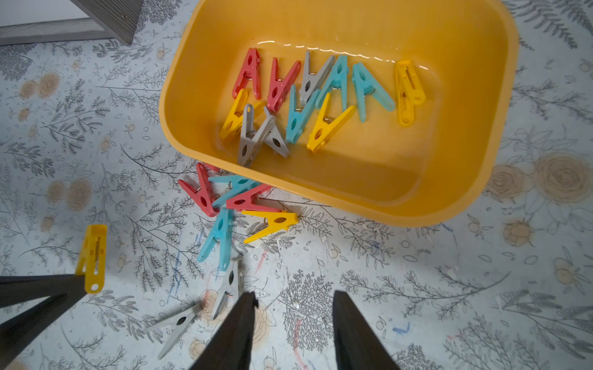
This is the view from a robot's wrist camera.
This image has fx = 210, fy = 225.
### Which way should I jog the tool to line it up with the yellow-orange storage box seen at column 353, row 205, left or right?
right

### From the tips of the fingers, how far forward along the approach axis is the yellow-orange storage box?
2.0 inches

### To line the tool tip up with the yellow-orange storage box, do you move up or down in the image?
up

